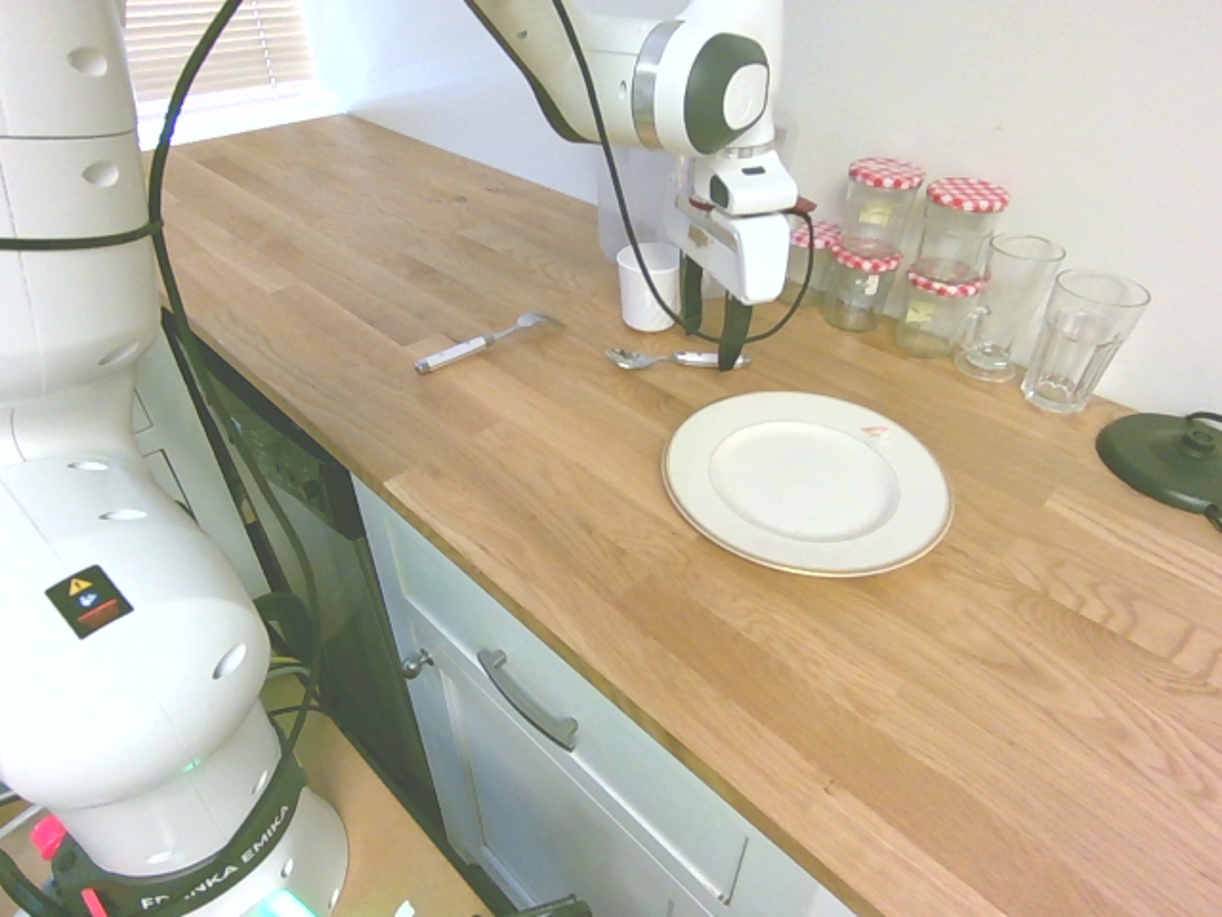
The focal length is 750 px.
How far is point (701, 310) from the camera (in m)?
0.83
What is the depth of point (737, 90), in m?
0.56
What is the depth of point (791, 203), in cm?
64.9
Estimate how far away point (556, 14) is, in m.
0.55
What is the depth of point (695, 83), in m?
0.54
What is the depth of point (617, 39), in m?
0.57
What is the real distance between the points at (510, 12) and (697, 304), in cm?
38.3
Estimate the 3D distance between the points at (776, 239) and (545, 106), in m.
0.22
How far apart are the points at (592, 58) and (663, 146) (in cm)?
8.4
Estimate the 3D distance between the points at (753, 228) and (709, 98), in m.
0.13
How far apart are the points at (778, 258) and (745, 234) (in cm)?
4.0
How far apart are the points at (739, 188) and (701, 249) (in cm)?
10.9
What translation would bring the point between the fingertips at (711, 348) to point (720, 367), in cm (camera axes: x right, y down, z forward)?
0.4, 2.6, -4.2
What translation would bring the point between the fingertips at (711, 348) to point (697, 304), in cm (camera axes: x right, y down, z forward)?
-1.3, -5.0, 1.0
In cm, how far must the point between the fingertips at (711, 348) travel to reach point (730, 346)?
6.1
